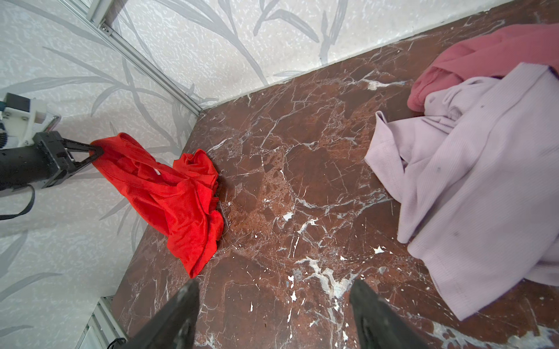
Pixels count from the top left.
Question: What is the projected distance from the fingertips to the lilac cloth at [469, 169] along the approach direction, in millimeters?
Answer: Approximately 110 millimeters.

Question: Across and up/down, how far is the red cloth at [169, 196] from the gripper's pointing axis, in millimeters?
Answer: The gripper should go 230 millimeters to the left and 155 millimeters down.

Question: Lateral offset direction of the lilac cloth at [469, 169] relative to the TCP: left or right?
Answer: Right for the lilac cloth at [469, 169].

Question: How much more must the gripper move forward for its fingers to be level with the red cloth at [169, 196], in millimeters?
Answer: The red cloth at [169, 196] is 322 millimeters ahead.

